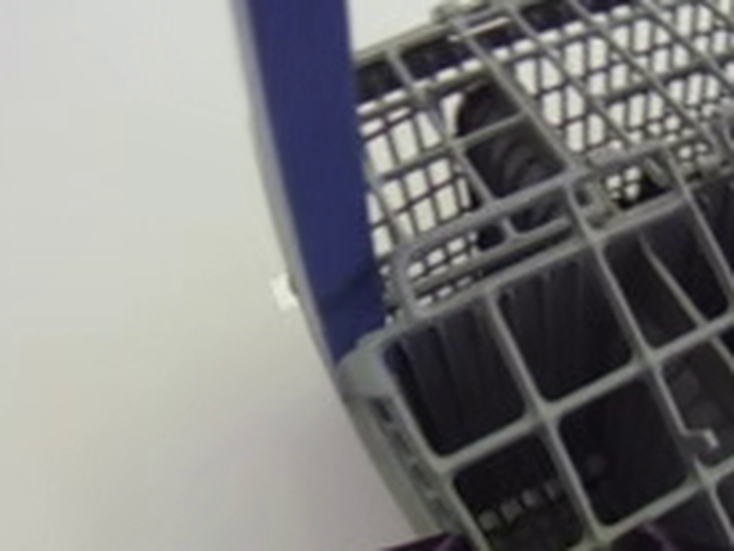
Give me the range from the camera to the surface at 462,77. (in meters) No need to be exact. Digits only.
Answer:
0.17
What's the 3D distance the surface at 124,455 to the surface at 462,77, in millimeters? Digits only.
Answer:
185
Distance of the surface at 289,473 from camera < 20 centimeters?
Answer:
No
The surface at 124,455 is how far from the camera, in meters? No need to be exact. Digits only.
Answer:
0.28
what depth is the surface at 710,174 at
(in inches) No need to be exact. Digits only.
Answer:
6
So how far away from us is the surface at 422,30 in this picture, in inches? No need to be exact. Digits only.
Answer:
7
